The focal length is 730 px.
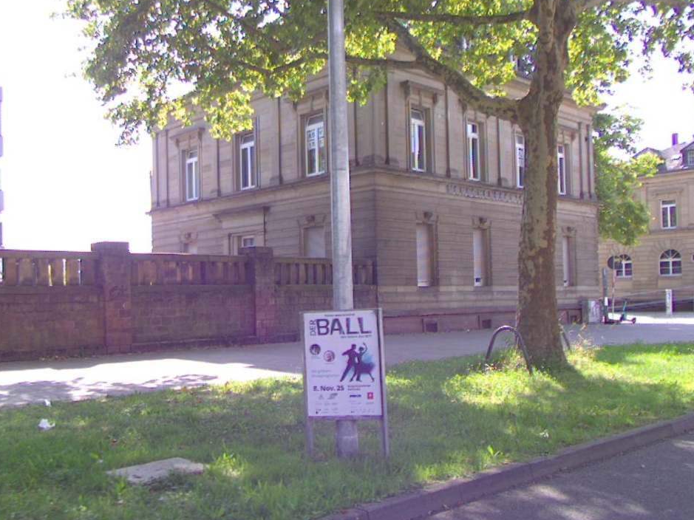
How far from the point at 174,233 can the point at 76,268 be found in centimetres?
1546

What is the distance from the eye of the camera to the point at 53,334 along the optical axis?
50.4 feet

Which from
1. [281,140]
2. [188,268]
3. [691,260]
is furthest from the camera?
[691,260]

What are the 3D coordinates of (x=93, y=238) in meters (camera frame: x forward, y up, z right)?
(16.65, 0.50, -5.98)

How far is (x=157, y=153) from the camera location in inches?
1278

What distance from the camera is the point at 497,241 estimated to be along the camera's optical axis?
2934 centimetres

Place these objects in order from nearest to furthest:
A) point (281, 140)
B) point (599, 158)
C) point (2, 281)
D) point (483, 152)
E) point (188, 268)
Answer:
point (2, 281) → point (188, 268) → point (281, 140) → point (483, 152) → point (599, 158)

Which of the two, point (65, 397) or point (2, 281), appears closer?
point (65, 397)

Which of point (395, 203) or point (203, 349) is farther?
point (395, 203)

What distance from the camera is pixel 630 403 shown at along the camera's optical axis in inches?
367

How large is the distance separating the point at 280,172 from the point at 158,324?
1088cm

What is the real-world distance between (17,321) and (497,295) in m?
19.1

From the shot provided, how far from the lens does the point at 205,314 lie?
18618 millimetres

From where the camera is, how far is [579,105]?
3505cm

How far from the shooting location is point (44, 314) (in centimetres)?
1519

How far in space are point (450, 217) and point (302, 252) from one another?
733 centimetres

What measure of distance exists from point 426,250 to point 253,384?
16.1m

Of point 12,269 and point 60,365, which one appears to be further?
point 12,269

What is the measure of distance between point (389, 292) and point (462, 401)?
15.1 m

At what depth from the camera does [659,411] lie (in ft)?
28.9

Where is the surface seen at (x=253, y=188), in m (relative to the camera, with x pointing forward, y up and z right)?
(27.71, 2.62, -3.59)

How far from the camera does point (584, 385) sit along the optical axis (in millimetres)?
11351

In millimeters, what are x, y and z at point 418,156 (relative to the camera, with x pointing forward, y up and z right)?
(26432, 3420, 2354)
